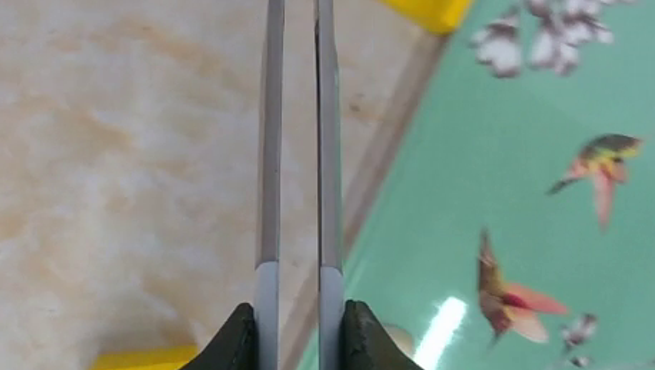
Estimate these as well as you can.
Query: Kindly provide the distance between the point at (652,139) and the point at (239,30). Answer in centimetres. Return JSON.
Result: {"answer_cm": 22.6}
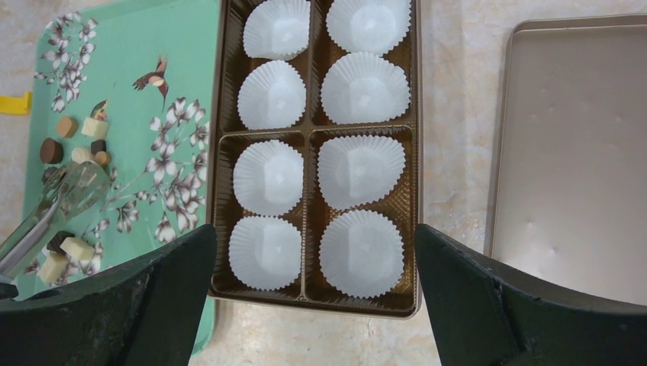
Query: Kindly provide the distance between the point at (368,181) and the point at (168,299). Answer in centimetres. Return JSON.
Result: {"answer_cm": 24.9}
